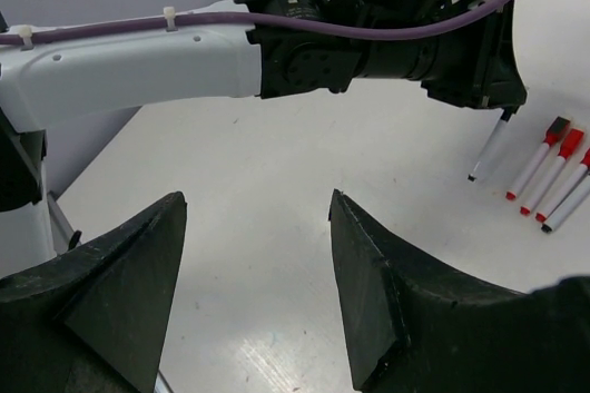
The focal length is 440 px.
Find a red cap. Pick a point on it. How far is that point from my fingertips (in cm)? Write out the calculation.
Where the fingertips would meet: pixel (255, 203), depth ≈ 14.9 cm
Red cap: pixel (576, 137), depth ≈ 44.5 cm
Forward = object depth - fingertip depth = 44.5 - 14.9 = 29.6 cm
Right of the fingertips ≈ 31.8 cm
Down from the fingertips ≈ -3.0 cm
Distance = sqrt(forward^2 + right^2 + down^2) = sqrt(29.6^2 + 31.8^2 + (-3.0)^2) = 43.5 cm
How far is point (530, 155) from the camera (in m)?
0.468
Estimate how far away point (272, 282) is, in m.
0.526
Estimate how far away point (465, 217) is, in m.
0.464
